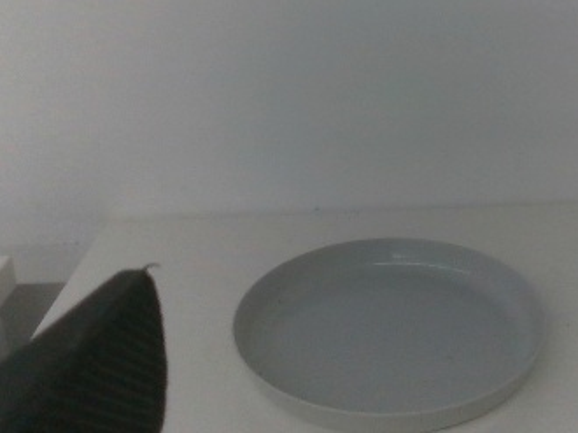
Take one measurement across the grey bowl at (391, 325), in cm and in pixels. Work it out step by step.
Physical size ≈ 18.0 cm
Edge pixels: (233, 335), (543, 335)
Size in pixels = 543 - 233 = 310 px
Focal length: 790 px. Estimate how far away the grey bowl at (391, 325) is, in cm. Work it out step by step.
Distance = focal length × physical size / size in pixels = 790 × 18.0 / 310 = 45.9 cm
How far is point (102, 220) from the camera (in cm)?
65.0
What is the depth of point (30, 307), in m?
0.619
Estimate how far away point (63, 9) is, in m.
0.591
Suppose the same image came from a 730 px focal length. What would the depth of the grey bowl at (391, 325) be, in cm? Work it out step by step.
Distance = focal length × physical size / size in pixels = 730 × 18.0 / 310 = 42.4 cm
